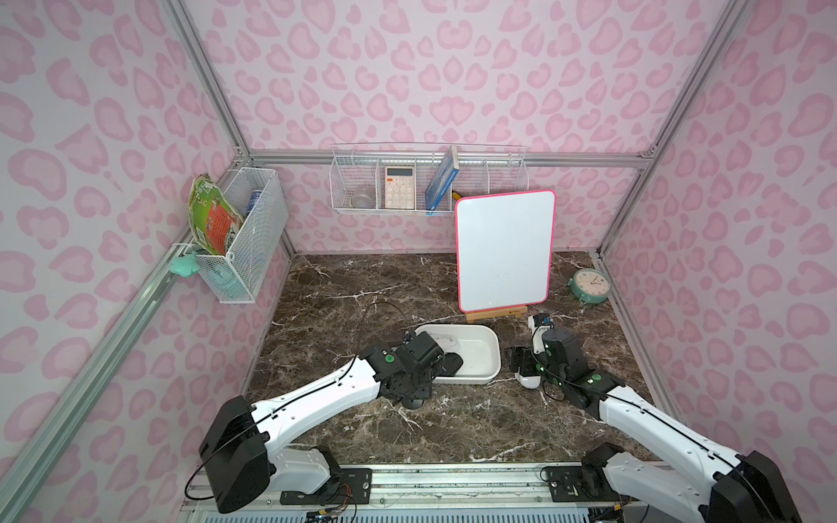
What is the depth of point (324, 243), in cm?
125.2
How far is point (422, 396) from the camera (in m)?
0.696
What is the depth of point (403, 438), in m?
0.822
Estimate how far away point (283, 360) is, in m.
0.959
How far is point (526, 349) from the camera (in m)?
0.747
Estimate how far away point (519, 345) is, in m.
0.763
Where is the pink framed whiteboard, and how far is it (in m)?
(505, 242), 0.906 m
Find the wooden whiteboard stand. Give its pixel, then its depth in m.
(508, 312), 0.998 m
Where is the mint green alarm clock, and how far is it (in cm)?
(589, 286), 109.0 cm
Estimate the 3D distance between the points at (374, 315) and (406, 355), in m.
0.468
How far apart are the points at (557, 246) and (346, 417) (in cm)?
95.9
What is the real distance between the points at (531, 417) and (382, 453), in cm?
39.1
